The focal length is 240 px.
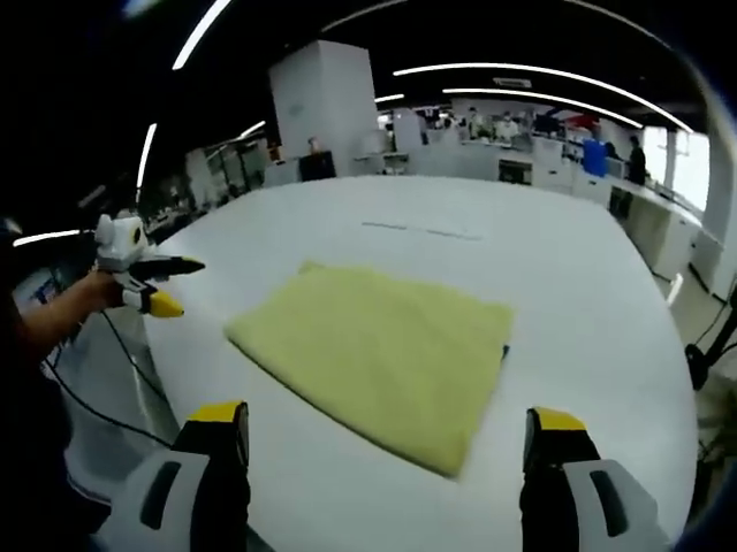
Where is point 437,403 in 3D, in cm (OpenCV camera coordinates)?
(5.2, 10.0, 20.7)

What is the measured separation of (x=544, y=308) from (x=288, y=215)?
797mm

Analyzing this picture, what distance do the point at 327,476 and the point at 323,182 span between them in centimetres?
127.6

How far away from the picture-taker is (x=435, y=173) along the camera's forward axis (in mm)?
1056

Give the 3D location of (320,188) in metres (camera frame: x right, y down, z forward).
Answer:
(-0.280, -0.503, 1.052)

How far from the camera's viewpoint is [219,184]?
13.184 ft

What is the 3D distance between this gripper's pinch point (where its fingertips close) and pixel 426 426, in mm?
93

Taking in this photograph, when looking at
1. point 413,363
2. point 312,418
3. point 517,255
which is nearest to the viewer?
point 312,418

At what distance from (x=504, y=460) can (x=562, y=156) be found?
7.704 feet

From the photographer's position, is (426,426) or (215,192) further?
(215,192)

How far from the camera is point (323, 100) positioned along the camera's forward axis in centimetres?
222.2

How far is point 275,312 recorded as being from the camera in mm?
350

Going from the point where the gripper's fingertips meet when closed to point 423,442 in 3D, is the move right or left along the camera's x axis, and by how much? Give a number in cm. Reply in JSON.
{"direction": "right", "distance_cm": 2.5}

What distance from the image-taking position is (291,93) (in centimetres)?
230.2

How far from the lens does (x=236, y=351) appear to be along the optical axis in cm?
29.9

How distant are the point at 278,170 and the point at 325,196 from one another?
3.597 ft

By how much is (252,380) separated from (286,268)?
270 millimetres

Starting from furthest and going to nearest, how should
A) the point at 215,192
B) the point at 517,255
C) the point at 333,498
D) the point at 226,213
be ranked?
1. the point at 215,192
2. the point at 226,213
3. the point at 517,255
4. the point at 333,498

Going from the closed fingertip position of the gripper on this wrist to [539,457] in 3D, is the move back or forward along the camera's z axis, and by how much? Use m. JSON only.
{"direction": "back", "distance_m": 0.071}

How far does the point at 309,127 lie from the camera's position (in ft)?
8.231

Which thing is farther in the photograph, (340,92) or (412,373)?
(340,92)

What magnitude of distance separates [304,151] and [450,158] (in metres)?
2.546

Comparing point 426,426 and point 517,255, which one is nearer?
point 426,426

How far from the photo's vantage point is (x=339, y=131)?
249.1 cm

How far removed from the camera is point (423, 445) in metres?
0.177

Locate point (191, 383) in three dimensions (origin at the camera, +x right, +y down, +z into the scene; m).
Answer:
(-0.270, 0.127, 0.258)

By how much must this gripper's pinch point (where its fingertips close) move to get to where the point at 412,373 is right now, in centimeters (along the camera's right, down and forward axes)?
(2.2, 2.4, 11.1)
